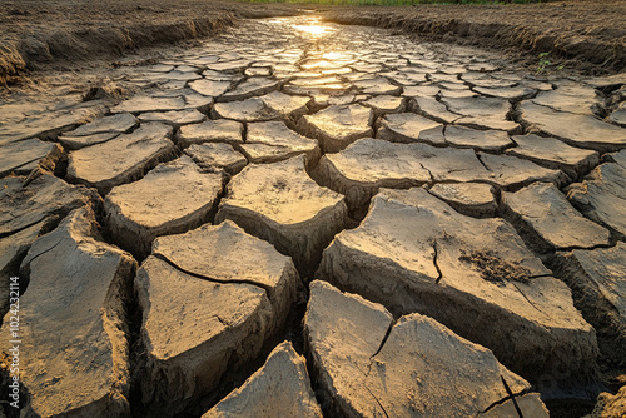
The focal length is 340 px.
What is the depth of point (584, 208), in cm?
50.2
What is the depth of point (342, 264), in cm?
44.8
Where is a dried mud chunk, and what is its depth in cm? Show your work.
Location: (456, 282)
Endpoints: (343, 232), (596, 349)
Span in pixels = √((596 - 343)² + (349 - 232)²) = 279 px
Real span ≈ 35.0 cm
Distance = focal length × real span / span in pixels = 340 × 35.0 / 279 = 42.7 cm
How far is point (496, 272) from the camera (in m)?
0.436
